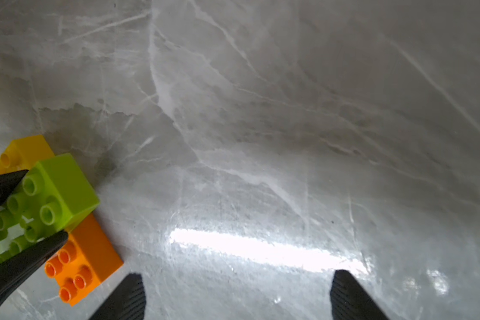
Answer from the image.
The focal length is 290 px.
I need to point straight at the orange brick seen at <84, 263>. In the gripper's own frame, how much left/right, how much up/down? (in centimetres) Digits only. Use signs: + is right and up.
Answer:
(-8.5, -5.4)
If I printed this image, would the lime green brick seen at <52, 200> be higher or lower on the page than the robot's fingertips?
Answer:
higher
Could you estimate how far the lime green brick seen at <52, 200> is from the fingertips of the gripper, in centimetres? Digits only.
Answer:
9.9
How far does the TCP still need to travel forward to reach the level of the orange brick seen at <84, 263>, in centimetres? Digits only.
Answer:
5.4
